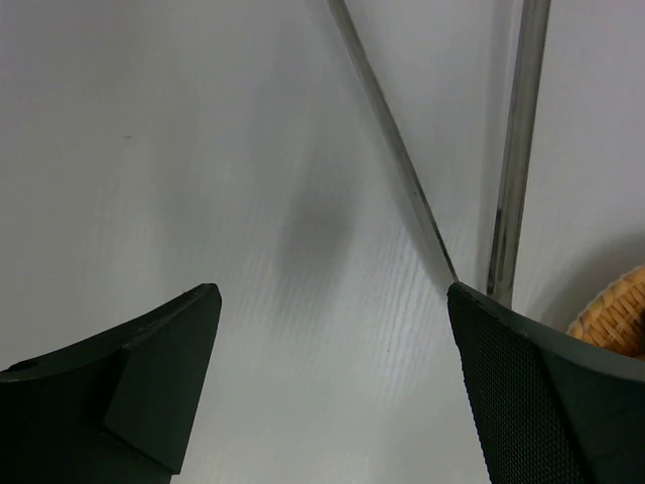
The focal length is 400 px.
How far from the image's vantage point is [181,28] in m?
0.183

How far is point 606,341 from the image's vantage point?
22.4 centimetres

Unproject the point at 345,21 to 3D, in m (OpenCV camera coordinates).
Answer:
(0.009, -0.108, 0.191)

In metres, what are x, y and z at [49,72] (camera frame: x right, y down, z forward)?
(-0.128, -0.079, 0.180)

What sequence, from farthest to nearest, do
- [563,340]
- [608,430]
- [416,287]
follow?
[416,287] → [563,340] → [608,430]

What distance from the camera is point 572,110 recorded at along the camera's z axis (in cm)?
21.2

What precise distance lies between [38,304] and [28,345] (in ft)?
0.076

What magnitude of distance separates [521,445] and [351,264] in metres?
0.131

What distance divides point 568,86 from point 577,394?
0.651 feet

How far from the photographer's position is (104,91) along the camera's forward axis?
184 millimetres

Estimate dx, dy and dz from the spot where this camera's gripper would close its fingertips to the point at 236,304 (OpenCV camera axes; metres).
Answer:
(-0.049, 0.013, 0.060)

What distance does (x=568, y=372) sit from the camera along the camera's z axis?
0.237 feet

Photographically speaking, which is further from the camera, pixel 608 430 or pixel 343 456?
pixel 343 456

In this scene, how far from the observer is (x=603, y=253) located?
0.230 m

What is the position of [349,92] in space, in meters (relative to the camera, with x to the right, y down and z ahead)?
(0.011, -0.075, 0.197)

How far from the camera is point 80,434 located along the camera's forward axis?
0.233 ft

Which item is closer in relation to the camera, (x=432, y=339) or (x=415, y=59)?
(x=415, y=59)

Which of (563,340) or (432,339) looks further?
(432,339)

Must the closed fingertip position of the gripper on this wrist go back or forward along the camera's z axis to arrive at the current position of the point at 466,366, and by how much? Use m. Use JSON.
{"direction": "back", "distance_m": 0.019}

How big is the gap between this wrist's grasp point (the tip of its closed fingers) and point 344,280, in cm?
6.5

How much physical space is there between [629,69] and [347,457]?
271 millimetres

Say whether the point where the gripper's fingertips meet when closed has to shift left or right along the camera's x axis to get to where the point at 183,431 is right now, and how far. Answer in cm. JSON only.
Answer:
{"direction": "left", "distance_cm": 4.4}

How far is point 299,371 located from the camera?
220mm

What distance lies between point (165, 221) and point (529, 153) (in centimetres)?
19.6

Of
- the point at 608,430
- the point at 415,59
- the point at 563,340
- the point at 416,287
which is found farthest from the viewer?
the point at 416,287

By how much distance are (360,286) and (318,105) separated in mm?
97

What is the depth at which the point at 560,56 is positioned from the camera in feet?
0.678
